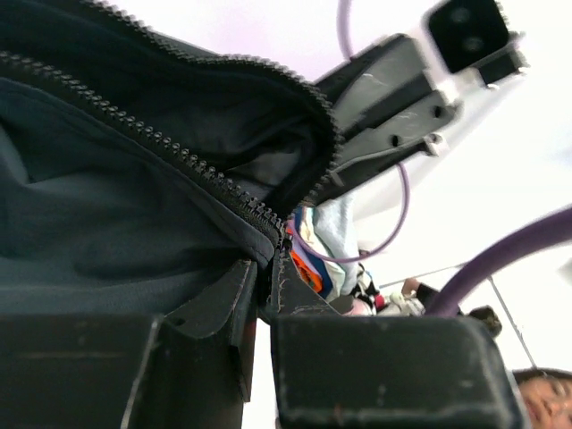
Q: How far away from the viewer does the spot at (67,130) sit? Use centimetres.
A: 14cm
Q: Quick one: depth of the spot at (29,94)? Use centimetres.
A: 14cm
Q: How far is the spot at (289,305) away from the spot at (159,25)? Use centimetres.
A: 65cm
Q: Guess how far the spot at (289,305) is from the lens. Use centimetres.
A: 9cm
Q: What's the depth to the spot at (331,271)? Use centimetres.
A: 90cm
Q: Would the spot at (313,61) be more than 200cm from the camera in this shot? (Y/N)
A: N
